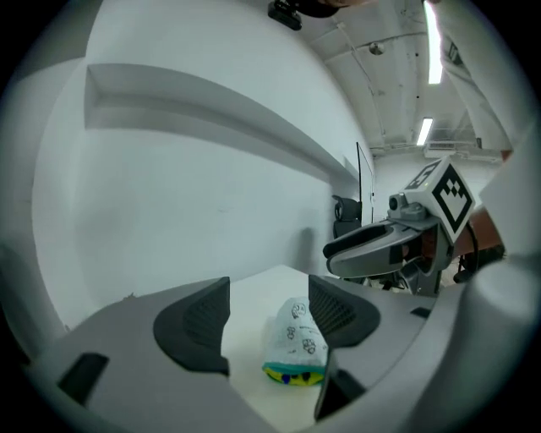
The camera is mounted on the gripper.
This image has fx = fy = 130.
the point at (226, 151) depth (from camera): 500 millimetres
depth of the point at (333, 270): 133 millimetres
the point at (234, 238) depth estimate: 548 millimetres
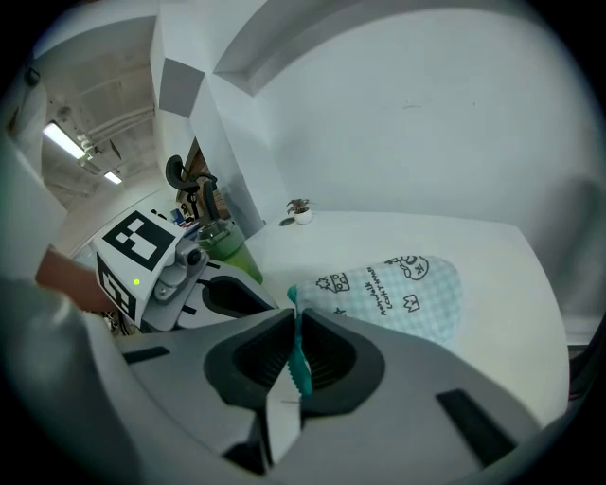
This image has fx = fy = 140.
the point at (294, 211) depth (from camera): 469 millimetres
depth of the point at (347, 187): 496 millimetres
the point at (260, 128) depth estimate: 548 millimetres
